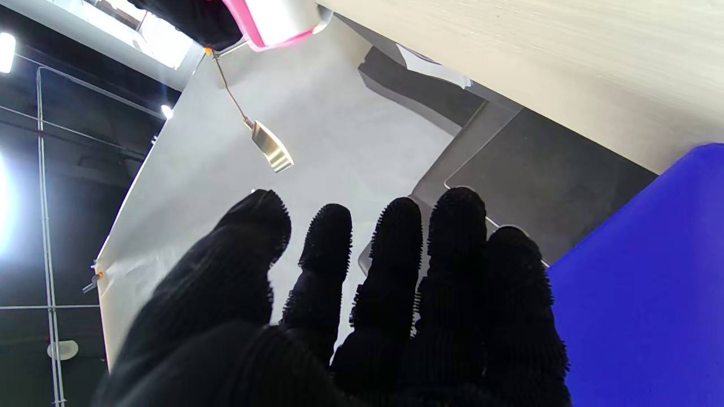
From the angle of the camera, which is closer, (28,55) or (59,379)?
(59,379)

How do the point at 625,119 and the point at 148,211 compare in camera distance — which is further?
the point at 148,211

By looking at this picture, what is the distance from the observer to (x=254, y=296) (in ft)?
0.226

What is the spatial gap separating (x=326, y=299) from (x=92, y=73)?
6585mm

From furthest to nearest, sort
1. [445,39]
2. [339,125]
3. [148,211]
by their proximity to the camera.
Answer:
[148,211] → [339,125] → [445,39]

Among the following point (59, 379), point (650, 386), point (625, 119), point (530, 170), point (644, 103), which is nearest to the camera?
point (650, 386)

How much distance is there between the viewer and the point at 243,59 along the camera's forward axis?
0.865 metres

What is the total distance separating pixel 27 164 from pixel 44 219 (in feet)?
2.570

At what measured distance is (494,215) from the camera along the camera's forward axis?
1.576 ft

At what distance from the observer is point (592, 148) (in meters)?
0.435

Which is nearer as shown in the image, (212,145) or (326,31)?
(326,31)

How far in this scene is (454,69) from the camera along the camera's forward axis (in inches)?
18.94

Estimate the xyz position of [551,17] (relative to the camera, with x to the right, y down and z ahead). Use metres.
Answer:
(0.155, -0.152, 0.239)

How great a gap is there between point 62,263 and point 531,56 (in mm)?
3541

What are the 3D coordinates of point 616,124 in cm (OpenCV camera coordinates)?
(26.1, -8.6, 30.2)

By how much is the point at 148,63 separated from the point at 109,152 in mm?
1984

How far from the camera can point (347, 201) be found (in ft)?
2.104

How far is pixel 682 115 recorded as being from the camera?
0.228 m

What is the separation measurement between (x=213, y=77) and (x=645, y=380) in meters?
1.047

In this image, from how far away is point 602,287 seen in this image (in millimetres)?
237

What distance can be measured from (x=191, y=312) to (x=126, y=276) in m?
1.217

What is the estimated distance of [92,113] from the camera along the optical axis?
4.489m

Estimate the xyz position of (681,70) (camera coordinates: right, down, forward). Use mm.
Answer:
(214, -92, 196)
